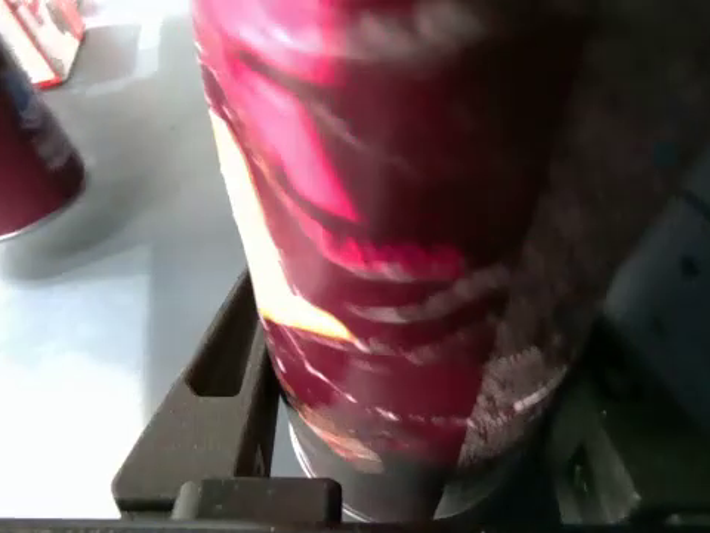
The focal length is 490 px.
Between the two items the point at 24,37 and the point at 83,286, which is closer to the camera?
the point at 83,286

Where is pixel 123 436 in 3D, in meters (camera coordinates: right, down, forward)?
(-0.083, 0.060, 0.173)

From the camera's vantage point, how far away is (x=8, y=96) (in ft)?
0.59

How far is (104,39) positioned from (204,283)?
288mm

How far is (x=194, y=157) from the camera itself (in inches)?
10.63

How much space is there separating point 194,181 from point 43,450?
141 millimetres

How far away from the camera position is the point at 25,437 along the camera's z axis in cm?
17.9

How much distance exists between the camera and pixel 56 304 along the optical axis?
21.8 cm

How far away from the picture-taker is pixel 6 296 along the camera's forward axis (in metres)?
0.23

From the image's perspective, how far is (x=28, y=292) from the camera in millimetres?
226

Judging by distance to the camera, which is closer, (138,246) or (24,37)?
(138,246)

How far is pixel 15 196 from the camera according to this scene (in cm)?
18.8

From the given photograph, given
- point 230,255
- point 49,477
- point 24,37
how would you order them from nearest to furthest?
point 49,477 < point 230,255 < point 24,37

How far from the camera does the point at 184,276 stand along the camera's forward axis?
8.56 inches

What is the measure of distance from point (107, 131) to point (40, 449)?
0.650 ft

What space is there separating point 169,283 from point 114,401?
5.5 centimetres

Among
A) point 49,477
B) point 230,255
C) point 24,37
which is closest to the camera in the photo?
point 49,477

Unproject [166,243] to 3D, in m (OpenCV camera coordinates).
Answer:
(-0.090, -0.011, 0.231)

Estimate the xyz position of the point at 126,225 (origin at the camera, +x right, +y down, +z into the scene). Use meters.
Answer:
(-0.114, -0.020, 0.243)

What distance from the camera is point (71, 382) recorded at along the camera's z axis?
7.53 inches

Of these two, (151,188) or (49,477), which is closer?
(49,477)

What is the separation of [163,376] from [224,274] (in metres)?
0.05
